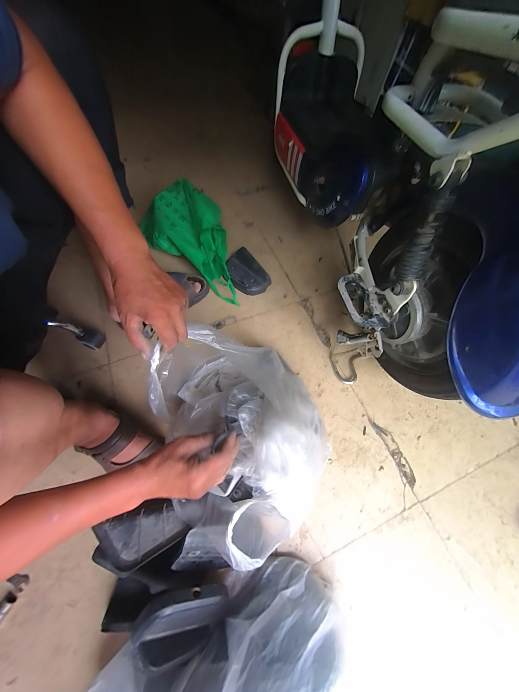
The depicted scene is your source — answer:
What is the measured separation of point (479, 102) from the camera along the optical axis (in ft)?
1.331

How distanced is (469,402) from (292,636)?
1.523ft

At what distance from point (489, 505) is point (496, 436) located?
17.1cm

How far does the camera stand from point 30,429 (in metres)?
0.216

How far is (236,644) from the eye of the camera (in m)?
0.348

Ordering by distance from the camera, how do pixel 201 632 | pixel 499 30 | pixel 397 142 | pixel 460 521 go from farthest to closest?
pixel 460 521, pixel 397 142, pixel 201 632, pixel 499 30

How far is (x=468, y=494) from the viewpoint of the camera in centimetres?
53.6

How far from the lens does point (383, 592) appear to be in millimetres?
467

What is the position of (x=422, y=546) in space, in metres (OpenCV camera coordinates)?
(0.349, 0.430, 0.493)

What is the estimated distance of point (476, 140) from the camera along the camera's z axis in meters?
0.264

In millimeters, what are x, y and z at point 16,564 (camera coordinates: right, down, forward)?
(-278, 251, 264)

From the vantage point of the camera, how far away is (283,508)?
0.347 m

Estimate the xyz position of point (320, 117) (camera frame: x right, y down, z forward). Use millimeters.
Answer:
(174, -653, 656)

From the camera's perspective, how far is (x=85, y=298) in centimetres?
71.2

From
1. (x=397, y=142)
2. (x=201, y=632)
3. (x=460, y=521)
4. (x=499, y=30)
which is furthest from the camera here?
(x=460, y=521)

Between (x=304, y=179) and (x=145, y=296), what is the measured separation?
570mm

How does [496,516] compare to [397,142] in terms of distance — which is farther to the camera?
[496,516]

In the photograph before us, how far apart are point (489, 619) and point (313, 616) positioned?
1.255ft

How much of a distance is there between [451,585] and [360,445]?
0.301 meters

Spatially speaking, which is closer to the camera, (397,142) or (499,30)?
(499,30)

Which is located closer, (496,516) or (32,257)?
(32,257)

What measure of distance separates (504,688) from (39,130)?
111.2 cm

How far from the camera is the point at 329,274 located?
2.636ft
